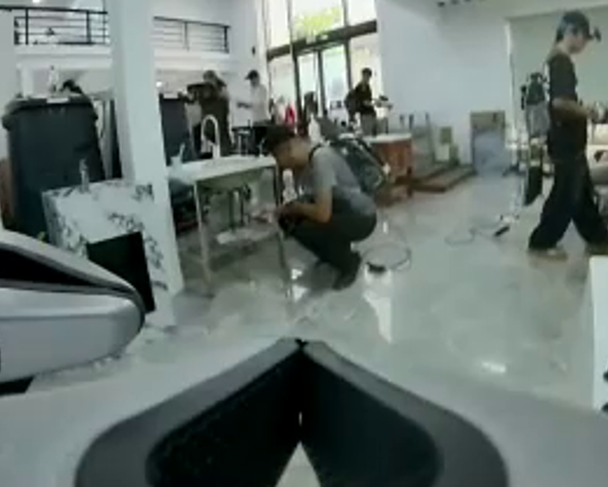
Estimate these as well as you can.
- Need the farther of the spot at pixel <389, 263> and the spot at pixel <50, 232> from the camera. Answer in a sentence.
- That would be the spot at pixel <389, 263>.
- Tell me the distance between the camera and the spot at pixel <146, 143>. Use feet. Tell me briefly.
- Around 6.4 feet.
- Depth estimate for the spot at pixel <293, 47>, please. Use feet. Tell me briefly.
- Looks like 15.3 feet.
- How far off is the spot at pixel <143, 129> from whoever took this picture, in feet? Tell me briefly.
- About 6.3 feet from the camera.
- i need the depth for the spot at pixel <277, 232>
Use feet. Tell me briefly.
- Looks like 8.6 feet.
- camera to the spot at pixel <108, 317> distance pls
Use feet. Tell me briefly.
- Looks like 0.4 feet.
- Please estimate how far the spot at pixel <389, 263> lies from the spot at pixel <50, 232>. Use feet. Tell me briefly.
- Around 6.8 feet, point to point.
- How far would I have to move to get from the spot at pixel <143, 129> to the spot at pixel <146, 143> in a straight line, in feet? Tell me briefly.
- approx 0.3 feet
